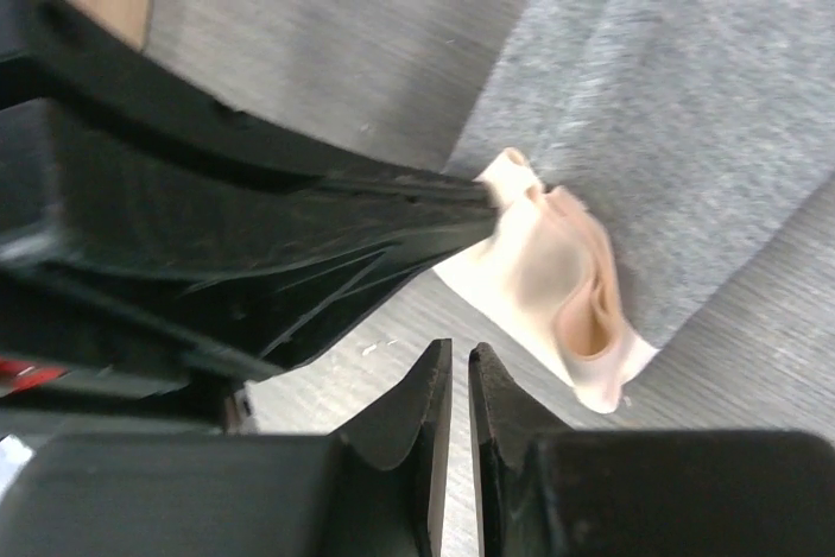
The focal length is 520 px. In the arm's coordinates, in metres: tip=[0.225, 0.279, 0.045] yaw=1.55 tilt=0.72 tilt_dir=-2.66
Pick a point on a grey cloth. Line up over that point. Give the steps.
Grey cloth: at (689, 107)
Where the gripper would land: (489, 326)
Gap right in the picture ≈ 0.057 m
Gap up in the picture ≈ 0.067 m
Picture right, in the arm's axes = (cos(yaw), sin(yaw)) = (cos(1.55), sin(1.55)) = (0.021, 1.000)
Picture up, in the arm's axes = (-sin(yaw), cos(yaw)) = (-1.000, 0.021)
Move = gap right · picture right + gap up · picture up = 0.057 · (0.021, 1.000) + 0.067 · (-1.000, 0.021) = (-0.066, 0.058) m
Target = tip + move = (0.225, 0.279) + (-0.066, 0.058) = (0.159, 0.337) m
Distance to move = √((-0.066)² + 0.058²) = 0.088 m
Already lined up (within 0.02 m)? 0.088 ≥ 0.02, so no
